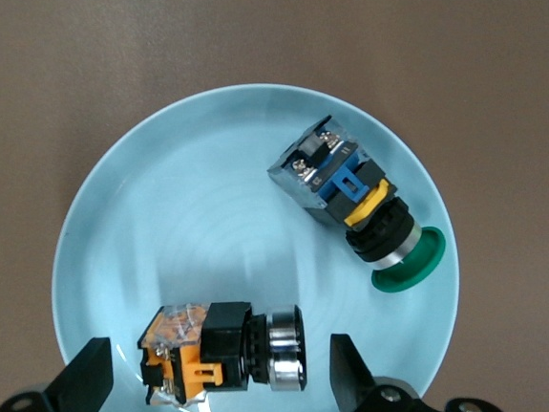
<question>Should a person facing the camera turn right to look at the green cap at (417, 266)?
A. yes
B. no</question>
<answer>B</answer>
<question>In this photo, which way should my eyes move to go from the orange switch to the green cap at (417, 266), right or left?
A. right
B. left</question>
<answer>A</answer>
